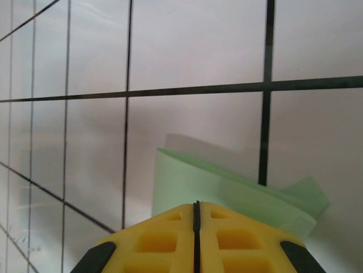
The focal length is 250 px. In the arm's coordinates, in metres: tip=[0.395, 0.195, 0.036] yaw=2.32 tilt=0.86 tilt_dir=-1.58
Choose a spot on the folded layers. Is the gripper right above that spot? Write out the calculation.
Folded layers: pixel (199, 182)
Where the gripper would land: (234, 203)
Error right in the image: about -0.021 m
Error up in the image: about 0.008 m
Image right, in the arm's axes = (cos(yaw), sin(yaw)) = (cos(2.32), sin(2.32)) = (-0.681, 0.732)
Image up, in the arm's axes = (-sin(yaw), cos(yaw)) = (-0.732, -0.681)
Move = error right * image right + error up * image up = -0.021 * (-0.681, 0.732) + 0.008 * (-0.732, -0.681) = (0.008, -0.021) m
Goal = tip + move = (0.395, 0.195) + (0.008, -0.021) = (0.403, 0.174) m
Length of the move = sqrt(0.008^2 + (-0.021)^2) = 0.022 m
Lined up (within 0.02 m)? 0.022 >= 0.02, so no
